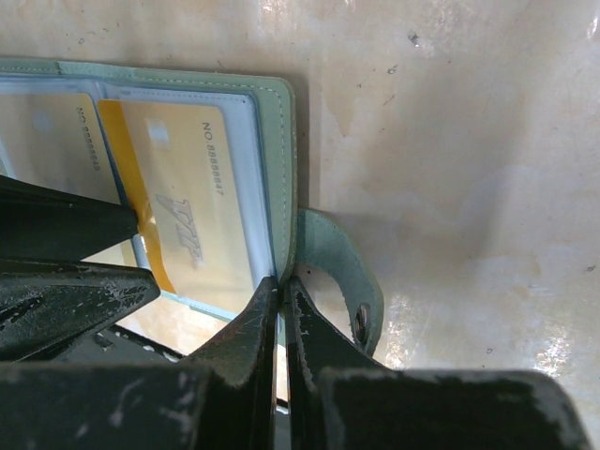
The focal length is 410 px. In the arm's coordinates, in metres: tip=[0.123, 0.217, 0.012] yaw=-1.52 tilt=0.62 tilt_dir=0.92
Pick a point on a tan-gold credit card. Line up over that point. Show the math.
Tan-gold credit card: at (166, 133)
Where the gripper would land: (287, 280)
Error right in the picture ≈ -0.039 m
Error up in the picture ≈ 0.053 m
Picture right, in the arm's axes = (cos(yaw), sin(yaw)) = (cos(-1.52), sin(-1.52)) = (0.051, -0.999)
Picture up, in the arm's axes = (-sin(yaw), cos(yaw)) = (0.999, 0.051)
Move = error right * picture right + error up * picture up = -0.039 * (0.051, -0.999) + 0.053 * (0.999, 0.051) = (0.051, 0.042) m
New position = tip + move = (0.123, 0.217) + (0.051, 0.042) = (0.174, 0.259) m
Length of the move = sqrt(0.051^2 + 0.042^2) = 0.066 m
Already lined up (within 0.02 m)? 0.066 >= 0.02, so no
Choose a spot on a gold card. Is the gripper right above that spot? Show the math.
Gold card: at (47, 133)
Where the gripper would land: (287, 280)
Error right in the picture ≈ -0.104 m
Error up in the picture ≈ 0.044 m
Picture right, in the arm's axes = (cos(yaw), sin(yaw)) = (cos(-1.52), sin(-1.52)) = (0.051, -0.999)
Picture up, in the arm's axes = (-sin(yaw), cos(yaw)) = (0.999, 0.051)
Move = error right * picture right + error up * picture up = -0.104 * (0.051, -0.999) + 0.044 * (0.999, 0.051) = (0.039, 0.106) m
New position = tip + move = (0.123, 0.217) + (0.039, 0.106) = (0.162, 0.323) m
Length of the move = sqrt(0.039^2 + 0.106^2) = 0.113 m
Lined up (within 0.02 m)? 0.113 >= 0.02, so no
